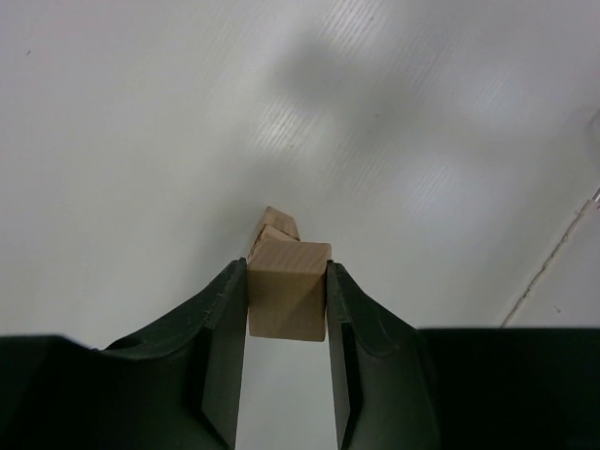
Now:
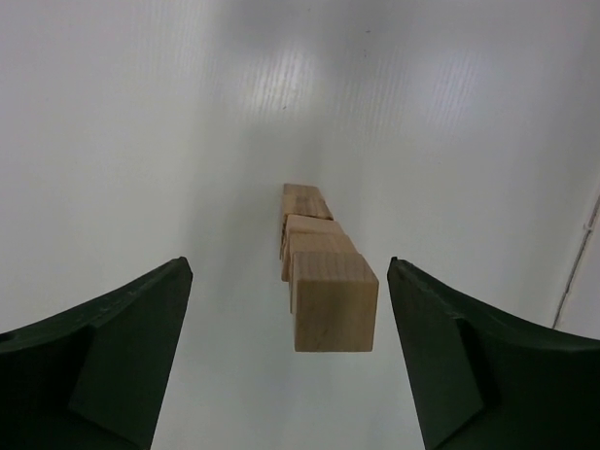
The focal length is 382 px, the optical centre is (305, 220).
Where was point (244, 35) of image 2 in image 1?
[282, 80]
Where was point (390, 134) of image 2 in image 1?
[366, 199]
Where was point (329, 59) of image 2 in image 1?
[340, 124]
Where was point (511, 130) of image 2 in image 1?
[459, 232]
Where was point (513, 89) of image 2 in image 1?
[471, 202]
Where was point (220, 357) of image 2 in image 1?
hidden
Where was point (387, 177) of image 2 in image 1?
[352, 232]
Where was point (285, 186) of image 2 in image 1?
[268, 207]
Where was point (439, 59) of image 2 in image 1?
[422, 157]
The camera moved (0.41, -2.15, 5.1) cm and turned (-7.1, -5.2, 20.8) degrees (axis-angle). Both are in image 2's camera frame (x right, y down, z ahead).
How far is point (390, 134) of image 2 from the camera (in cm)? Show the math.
In image 1: (366, 199)
Lens distortion: small
Corrected for the turn = (366, 199) rotated by (7.1, 5.2, -20.8) degrees = (382, 124)
Disparity in y = 124 - 134 = -10 px
Pixels from centre = 124 - 220 = -96 px
Depth = (focal length * move down - pixels from centre * move ahead) / disparity = (382 * (-2.15) - (-96) * 5.1) / (-10) = (-821.3 - (-489.6)) / (-10) = -331.7 / (-10) = 33.2 cm
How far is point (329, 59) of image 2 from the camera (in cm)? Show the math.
In image 1: (340, 124)
Lens distortion: small
Corrected for the turn = (340, 124) rotated by (7.1, 5.2, -20.8) degrees = (330, 59)
Disparity in x = 330 - 329 = 1 px, too small to triangulate
Estimated depth: about 31.1 cm
